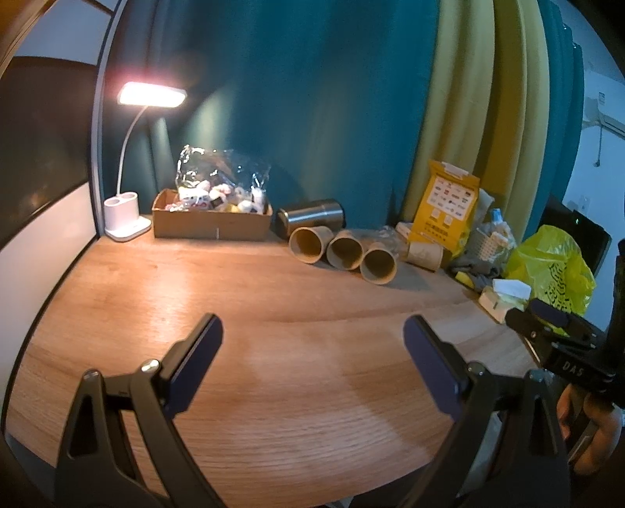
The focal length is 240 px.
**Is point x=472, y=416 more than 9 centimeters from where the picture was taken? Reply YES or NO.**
NO

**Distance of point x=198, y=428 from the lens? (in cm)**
Looks like 16.9 centimeters.

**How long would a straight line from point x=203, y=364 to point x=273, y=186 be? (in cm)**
approx 54.8 centimeters

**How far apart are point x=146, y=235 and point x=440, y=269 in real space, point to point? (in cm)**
My estimate is 72.7 centimeters.

